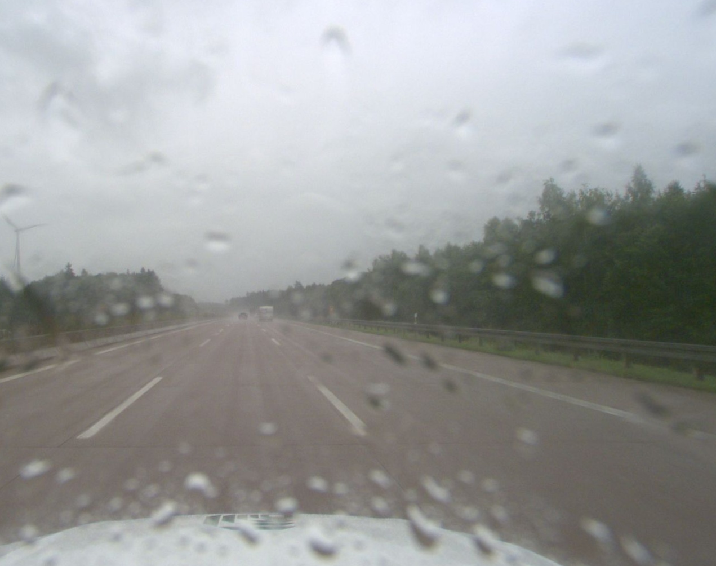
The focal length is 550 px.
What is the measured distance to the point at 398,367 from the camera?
14415 millimetres

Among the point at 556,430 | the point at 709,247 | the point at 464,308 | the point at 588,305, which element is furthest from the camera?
the point at 464,308

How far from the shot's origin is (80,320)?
70.3 ft

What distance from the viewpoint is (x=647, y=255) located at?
38.0m

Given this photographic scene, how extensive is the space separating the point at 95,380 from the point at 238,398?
14.6 ft

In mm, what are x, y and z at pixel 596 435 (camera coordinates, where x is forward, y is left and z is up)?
(7085, -2650, -1779)

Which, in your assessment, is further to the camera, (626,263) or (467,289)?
(467,289)

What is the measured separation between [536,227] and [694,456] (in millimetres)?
52819

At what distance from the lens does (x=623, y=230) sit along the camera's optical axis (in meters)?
42.7

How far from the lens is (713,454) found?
6442 millimetres

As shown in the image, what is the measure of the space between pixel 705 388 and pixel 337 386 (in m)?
6.57

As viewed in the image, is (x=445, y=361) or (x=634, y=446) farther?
(x=445, y=361)

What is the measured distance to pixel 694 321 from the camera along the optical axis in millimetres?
36238

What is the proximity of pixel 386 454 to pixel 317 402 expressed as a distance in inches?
131

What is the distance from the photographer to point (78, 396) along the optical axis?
897 centimetres

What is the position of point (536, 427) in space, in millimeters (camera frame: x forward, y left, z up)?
(7408, -2097, -1790)

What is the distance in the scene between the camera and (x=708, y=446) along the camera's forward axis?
6818mm

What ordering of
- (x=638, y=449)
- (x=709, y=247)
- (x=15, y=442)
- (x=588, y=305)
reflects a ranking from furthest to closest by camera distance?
(x=588, y=305) → (x=709, y=247) → (x=638, y=449) → (x=15, y=442)

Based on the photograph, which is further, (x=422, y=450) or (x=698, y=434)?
(x=698, y=434)

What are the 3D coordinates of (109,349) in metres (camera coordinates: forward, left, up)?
(20.85, 10.36, -2.70)

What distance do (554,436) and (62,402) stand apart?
7.26 metres

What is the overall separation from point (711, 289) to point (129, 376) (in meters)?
34.7

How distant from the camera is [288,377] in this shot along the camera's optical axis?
12067 millimetres
